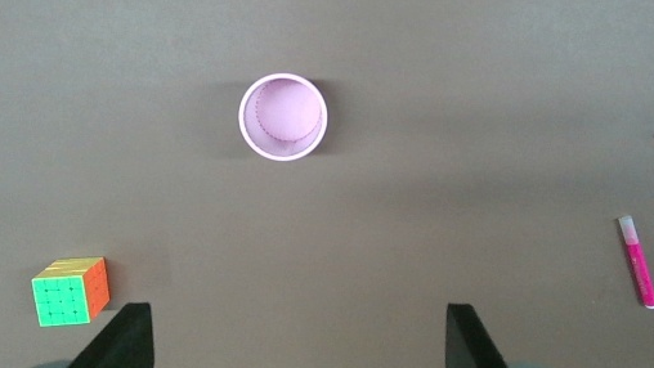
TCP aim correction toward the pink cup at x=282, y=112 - left: 0.05 metres, up: 0.07 metres
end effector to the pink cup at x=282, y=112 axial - 0.43 metres
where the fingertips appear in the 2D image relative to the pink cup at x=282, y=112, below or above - below
